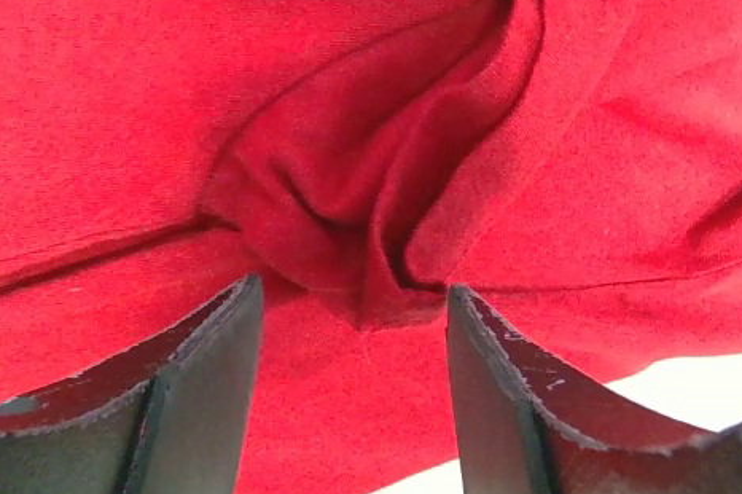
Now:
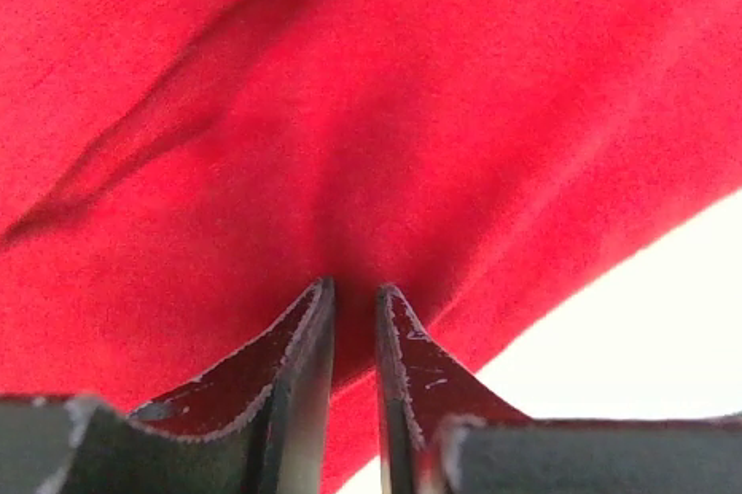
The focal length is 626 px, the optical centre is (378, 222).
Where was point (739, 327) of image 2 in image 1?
out of view
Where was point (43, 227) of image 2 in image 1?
out of view
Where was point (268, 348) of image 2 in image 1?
on the gripper
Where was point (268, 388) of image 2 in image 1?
on the gripper
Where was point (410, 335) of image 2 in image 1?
on the gripper
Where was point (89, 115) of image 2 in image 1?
out of view
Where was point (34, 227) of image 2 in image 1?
out of view
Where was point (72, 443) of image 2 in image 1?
on the gripper
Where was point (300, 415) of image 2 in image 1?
on the gripper
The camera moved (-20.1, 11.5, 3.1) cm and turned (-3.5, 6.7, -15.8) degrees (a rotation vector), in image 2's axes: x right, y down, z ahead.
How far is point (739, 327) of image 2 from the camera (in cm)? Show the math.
Match in image 1: out of view, so can't triangulate
Depth by eye ≈ 24.2 cm
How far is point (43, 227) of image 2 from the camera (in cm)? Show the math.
Match in image 1: out of view, so can't triangulate
Depth by eye ≈ 13.2 cm
